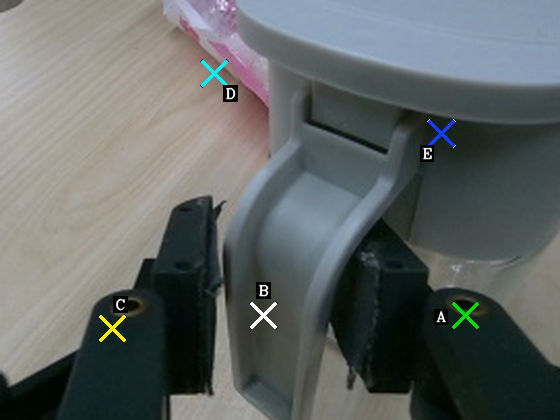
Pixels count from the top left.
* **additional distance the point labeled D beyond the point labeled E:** 8.3 in
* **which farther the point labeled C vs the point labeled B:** The point labeled B
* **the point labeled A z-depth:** 2.7 in
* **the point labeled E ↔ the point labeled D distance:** 9.2 in
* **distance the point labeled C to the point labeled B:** 1.4 in
